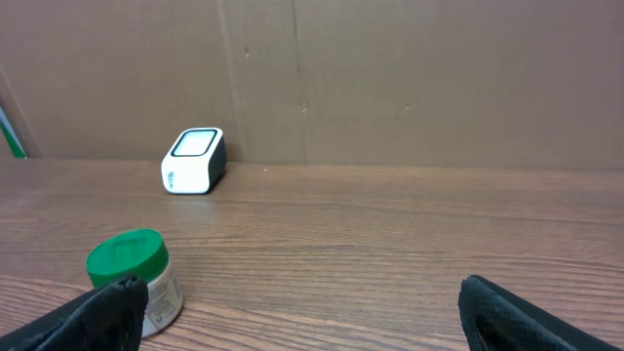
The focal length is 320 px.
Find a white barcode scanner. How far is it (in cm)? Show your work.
Pixel: (193, 162)
Opposite edges: (163, 160), (225, 160)
Size in the image = 225 − 163 = 62 px
Physical size ≈ 11.1 cm
Distance = focal length × physical size / size in the image = 320 × 11.1 / 62 = 57.3 cm
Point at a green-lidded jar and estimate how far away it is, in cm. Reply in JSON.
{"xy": [133, 253], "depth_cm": 28.7}
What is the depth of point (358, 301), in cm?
32.2
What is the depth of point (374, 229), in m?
0.432
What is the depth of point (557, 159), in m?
0.542
